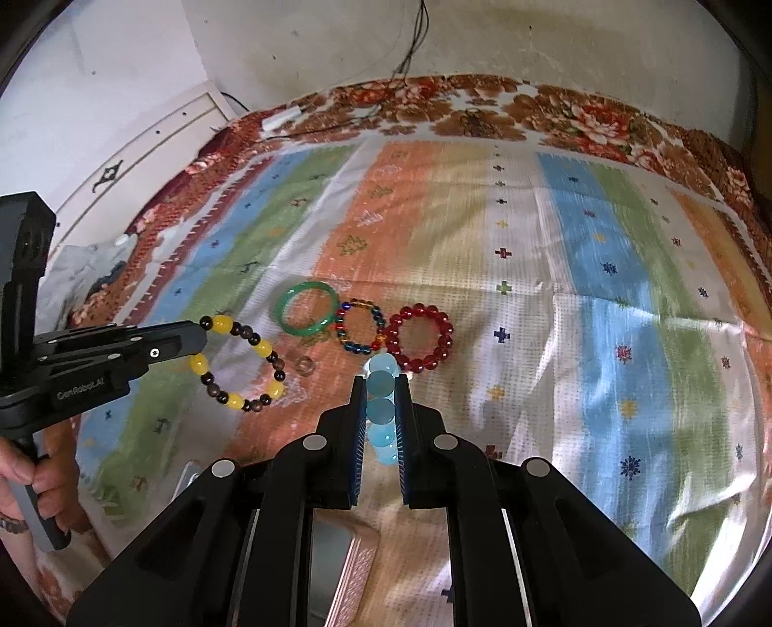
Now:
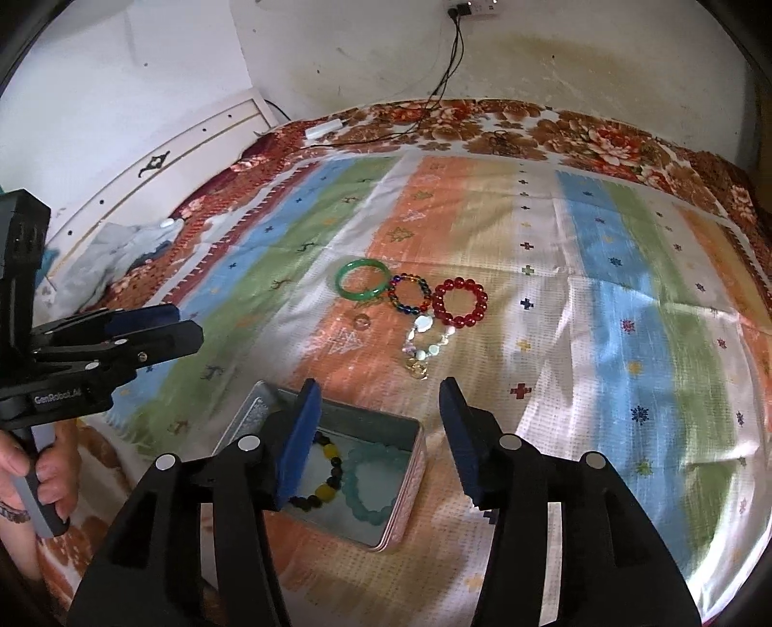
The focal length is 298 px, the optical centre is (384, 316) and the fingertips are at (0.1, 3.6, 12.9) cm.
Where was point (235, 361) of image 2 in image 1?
[180, 414]
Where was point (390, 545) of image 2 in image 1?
[341, 622]
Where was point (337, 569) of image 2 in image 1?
out of view
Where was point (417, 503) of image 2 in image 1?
[369, 583]
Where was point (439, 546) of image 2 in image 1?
[394, 622]
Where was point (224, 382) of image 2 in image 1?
[171, 438]
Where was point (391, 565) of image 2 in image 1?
out of view
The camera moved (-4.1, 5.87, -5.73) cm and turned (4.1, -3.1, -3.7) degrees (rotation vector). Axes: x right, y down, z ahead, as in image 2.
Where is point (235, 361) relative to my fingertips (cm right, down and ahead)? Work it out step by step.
Match in image 1: (180, 414)
Lens distortion: too large to triangulate
Estimated depth ~ 32.1 cm
Right of the camera ~ -17.8 cm
Down from the camera ~ 5.4 cm
From the fingertips = (right, down, depth) - fingertips = (-17.8, 5.4, 32.1) - (0.1, 3.6, 12.9) = (-17.9, 1.8, 19.2) cm
If I closed now, would that point be between the fingertips? no
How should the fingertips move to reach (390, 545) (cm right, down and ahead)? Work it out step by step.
Match in image 1: (341, 622)
Lens distortion: too large to triangulate
Estimated depth ~ 14.4 cm
Right of the camera ~ 0.3 cm
Down from the camera ~ 14.3 cm
From the fingertips = (right, down, depth) - fingertips = (0.3, 14.3, 14.4) - (0.1, 3.6, 12.9) = (0.2, 10.7, 1.5) cm
If I closed now, would that point be between the fingertips? no
